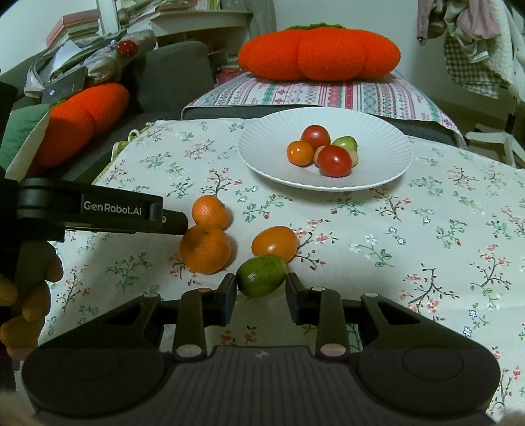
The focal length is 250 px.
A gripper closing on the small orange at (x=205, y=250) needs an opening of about 0.042 meters.
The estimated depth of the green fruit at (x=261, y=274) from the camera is 0.139 meters.
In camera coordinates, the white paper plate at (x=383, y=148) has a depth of 0.269 meters.
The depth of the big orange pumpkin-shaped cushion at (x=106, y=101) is 0.392 meters.
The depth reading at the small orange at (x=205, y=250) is 0.186 meters.
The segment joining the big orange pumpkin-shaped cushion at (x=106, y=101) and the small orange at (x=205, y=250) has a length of 0.445 meters.
